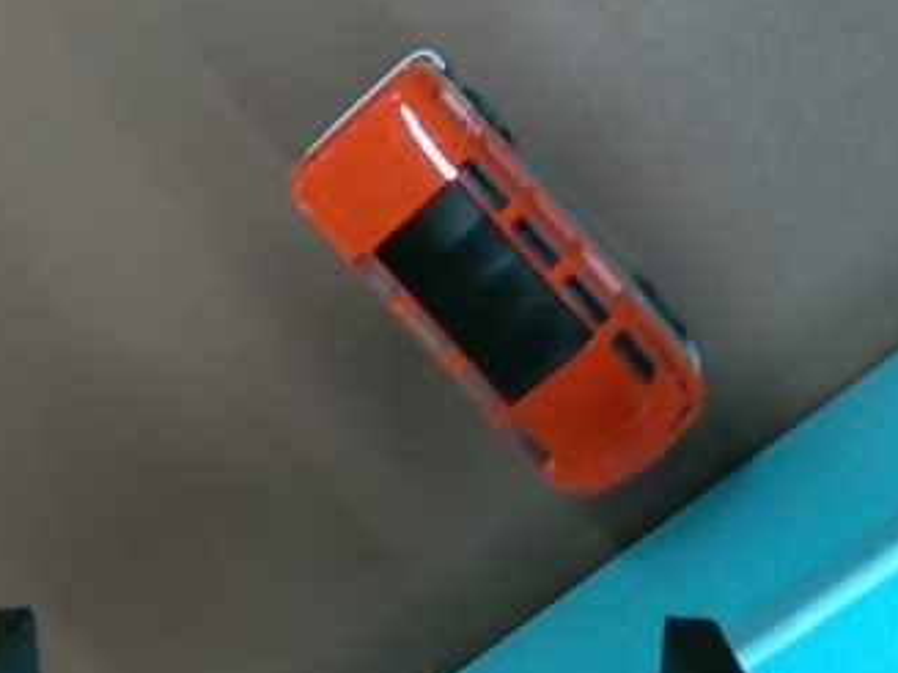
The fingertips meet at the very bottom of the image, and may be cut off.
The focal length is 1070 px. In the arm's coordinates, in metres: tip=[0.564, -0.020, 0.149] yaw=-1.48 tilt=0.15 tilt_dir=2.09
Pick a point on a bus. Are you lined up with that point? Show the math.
Bus: pixel (492, 281)
Going straight down, the gripper lands at: (456, 369)
Offset right in the image ≈ 0.013 m
Offset up in the image ≈ 0.037 m
Image right, in the arm's axes = (cos(yaw), sin(yaw)) = (cos(-1.48), sin(-1.48)) = (0.091, -0.996)
Image up, in the arm's axes = (-sin(yaw), cos(yaw)) = (0.996, 0.091)
Move = offset right × image right + offset up × image up = 0.013 × (0.091, -0.996) + 0.037 × (0.996, 0.091) = (0.038, -0.010) m
New position = tip + move = (0.564, -0.020) + (0.038, -0.010) = (0.602, -0.030) m
Distance to move = √(0.038² + (-0.010)²) = 0.039 m
Lined up (within 0.02 m)? 0.039 ≥ 0.02, so no
